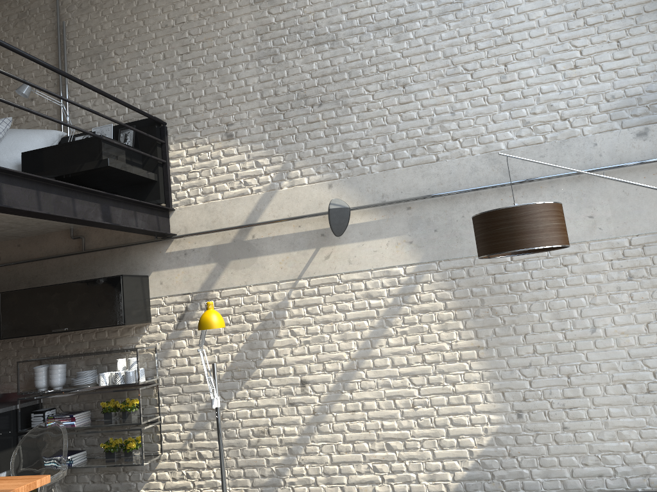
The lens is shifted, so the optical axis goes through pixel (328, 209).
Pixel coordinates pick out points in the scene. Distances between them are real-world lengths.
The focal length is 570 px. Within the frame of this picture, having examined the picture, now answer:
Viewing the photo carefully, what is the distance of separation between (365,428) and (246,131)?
270cm

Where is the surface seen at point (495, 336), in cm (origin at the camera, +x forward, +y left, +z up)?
(426, -125, -95)

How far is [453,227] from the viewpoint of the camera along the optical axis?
175 inches

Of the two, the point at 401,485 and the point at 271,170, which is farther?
the point at 271,170

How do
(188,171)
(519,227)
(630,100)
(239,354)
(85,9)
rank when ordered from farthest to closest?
(85,9)
(188,171)
(239,354)
(630,100)
(519,227)

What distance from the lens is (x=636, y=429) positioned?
392 cm

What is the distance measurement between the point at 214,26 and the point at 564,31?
3.06 metres

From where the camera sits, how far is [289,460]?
4.56m

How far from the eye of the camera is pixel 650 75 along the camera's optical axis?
4192mm

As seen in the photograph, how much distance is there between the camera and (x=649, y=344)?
156 inches

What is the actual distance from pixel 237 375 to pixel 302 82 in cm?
259

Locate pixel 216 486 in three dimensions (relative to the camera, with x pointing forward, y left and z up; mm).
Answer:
(4709, 929, -2304)

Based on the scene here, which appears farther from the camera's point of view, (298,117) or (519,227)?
(298,117)

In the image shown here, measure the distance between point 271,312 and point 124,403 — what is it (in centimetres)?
148

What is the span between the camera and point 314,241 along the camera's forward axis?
4.75m

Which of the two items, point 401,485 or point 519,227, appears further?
point 401,485

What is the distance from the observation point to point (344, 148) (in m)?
4.79

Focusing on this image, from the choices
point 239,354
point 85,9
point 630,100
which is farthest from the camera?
point 85,9

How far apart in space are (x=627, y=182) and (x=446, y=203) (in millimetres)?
1304

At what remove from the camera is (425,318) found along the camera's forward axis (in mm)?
4415

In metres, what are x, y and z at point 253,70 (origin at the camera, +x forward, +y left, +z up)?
(5.14, 0.68, 1.26)

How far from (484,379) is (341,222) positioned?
1590 millimetres

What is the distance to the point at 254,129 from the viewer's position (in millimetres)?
5049
